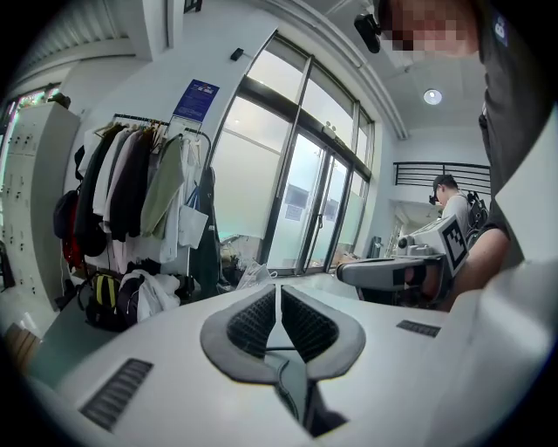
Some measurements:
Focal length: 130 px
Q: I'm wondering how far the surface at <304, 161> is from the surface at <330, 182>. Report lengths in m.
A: 0.72m
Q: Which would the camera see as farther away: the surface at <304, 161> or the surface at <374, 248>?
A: the surface at <374, 248>
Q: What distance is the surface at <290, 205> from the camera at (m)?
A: 2.02m
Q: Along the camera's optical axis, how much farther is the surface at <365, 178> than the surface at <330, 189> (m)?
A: 0.61m
